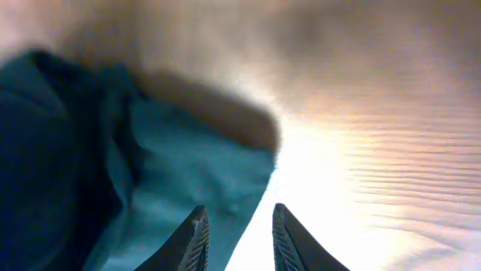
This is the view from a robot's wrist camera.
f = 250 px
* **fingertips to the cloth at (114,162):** 156mm
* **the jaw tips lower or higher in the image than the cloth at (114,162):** lower
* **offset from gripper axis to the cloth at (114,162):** left: 107mm; down: 37mm
